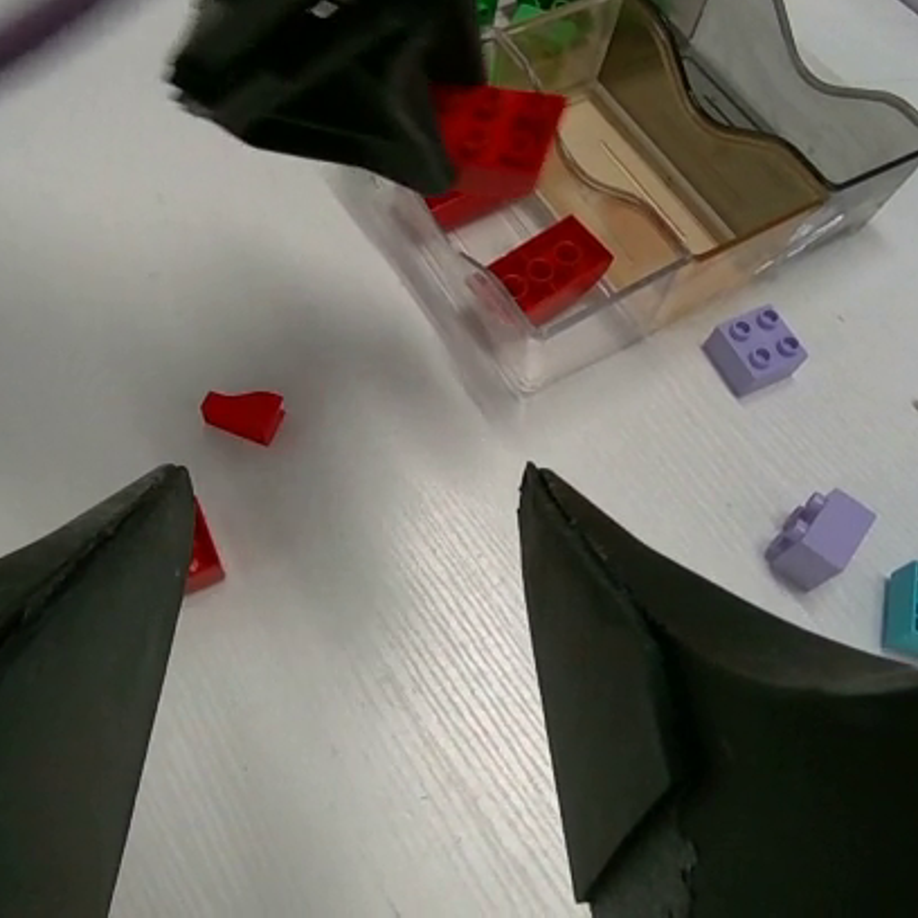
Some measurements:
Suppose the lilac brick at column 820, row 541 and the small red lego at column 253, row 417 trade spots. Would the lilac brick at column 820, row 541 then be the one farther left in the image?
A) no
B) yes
B) yes
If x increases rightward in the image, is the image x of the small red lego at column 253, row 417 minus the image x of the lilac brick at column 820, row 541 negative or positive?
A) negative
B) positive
A) negative
